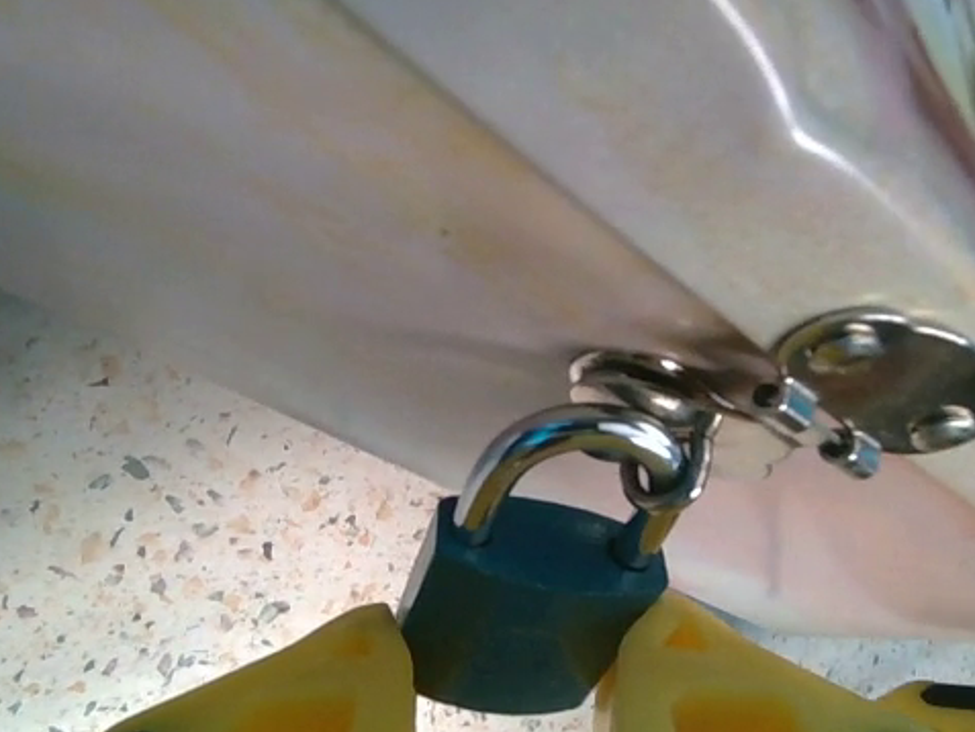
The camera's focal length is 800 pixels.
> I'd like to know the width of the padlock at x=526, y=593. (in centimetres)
2.4 centimetres
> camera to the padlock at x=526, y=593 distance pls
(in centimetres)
7.8 centimetres
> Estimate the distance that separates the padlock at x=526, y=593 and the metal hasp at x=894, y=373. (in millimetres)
39 millimetres
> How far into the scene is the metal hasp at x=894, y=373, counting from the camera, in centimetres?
6.2 centimetres
